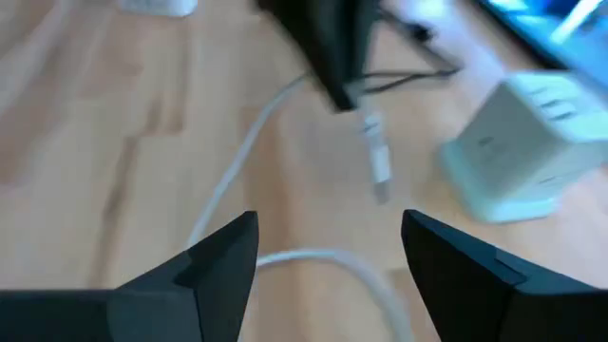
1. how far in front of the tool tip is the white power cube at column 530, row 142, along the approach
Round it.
~10 cm
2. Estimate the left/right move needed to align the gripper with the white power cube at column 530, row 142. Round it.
right 14 cm
